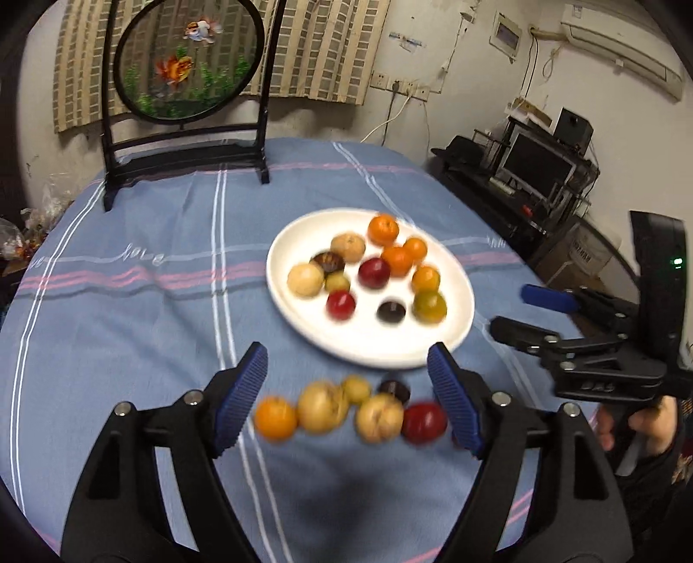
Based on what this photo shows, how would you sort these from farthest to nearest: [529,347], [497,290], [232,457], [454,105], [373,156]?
1. [454,105]
2. [373,156]
3. [497,290]
4. [232,457]
5. [529,347]

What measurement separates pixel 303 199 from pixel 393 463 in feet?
1.385

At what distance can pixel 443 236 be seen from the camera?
17.53 inches

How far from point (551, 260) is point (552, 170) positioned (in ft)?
1.646

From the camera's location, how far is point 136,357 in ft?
0.628

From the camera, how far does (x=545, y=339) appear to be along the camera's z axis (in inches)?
4.86

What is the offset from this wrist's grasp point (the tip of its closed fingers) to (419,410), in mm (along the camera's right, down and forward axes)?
(60, 77, 63)

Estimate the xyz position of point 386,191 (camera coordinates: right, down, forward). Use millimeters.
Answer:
(83, -173, 525)

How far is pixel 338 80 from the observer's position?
0.878 m

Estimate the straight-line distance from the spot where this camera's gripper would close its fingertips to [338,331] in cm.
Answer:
14.2

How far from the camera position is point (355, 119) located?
43.93 inches

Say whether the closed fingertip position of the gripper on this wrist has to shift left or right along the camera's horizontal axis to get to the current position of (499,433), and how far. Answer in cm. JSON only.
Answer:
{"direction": "right", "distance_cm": 4.3}

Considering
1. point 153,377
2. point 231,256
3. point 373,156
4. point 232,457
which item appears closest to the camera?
point 232,457

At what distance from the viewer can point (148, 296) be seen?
23.6 centimetres

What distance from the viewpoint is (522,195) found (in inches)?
44.26

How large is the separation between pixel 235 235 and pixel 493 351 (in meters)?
0.379

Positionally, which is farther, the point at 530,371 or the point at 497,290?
the point at 497,290

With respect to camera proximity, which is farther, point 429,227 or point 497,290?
point 429,227

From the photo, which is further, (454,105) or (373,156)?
(454,105)

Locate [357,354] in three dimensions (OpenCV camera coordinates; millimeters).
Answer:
(10, 68, 224)

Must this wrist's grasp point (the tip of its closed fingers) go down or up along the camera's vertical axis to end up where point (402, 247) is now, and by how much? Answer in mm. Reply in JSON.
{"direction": "up", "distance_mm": 72}

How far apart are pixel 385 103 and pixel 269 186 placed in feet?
3.175

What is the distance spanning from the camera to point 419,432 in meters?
0.182

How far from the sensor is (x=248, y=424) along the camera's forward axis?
0.606 feet

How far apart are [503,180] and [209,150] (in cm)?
161.9

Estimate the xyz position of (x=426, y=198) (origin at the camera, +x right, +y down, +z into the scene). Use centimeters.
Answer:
(17.5, -16.8, 54.5)

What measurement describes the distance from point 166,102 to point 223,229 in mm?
305
